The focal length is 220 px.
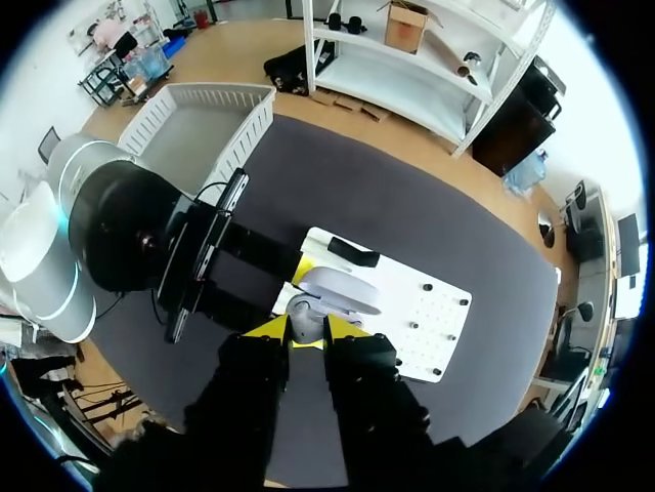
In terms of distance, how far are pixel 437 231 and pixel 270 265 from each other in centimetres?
30.1

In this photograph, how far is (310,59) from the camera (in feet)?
3.410

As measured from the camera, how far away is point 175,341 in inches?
4.74

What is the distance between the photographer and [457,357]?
0.872ft

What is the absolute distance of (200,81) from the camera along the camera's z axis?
148.9cm

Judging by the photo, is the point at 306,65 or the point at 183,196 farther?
the point at 306,65

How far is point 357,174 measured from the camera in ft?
1.130

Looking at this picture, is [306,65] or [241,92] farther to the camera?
[306,65]

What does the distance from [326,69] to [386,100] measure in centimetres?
52.1

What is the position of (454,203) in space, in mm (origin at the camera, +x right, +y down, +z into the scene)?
(256, -65, 333)

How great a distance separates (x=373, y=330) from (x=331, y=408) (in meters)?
0.142

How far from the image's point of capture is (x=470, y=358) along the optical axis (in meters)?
0.264

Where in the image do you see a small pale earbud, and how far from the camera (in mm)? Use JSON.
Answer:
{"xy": [304, 313], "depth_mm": 107}

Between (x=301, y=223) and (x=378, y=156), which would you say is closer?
(x=301, y=223)

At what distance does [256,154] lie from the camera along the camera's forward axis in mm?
357

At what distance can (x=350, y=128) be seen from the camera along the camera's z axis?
1250mm

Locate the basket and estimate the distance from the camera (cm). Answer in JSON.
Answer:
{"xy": [195, 127], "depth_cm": 37.9}

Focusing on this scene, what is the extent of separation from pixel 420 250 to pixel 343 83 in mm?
1381

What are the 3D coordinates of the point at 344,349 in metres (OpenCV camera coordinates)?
(0.012, 0.045, 0.081)
